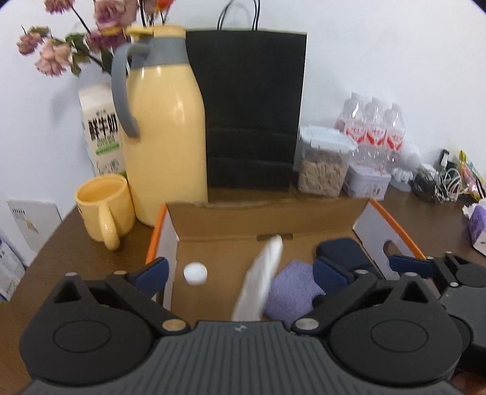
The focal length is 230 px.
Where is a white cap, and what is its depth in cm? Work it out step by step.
Position in the image: (194, 272)
Edges: (183, 273), (207, 273)
Span in the image = 207 - 183 = 24 px
Physical span: about 3.0 cm
Depth = focal length * physical span / span in the image = 230 * 3.0 / 24 = 28.8 cm
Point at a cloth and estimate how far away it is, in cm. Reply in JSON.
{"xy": [294, 288], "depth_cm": 26.1}
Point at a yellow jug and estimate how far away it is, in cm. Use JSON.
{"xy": [159, 106], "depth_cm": 26.6}
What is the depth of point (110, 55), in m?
0.32
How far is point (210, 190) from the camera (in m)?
0.48
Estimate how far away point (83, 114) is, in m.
0.32
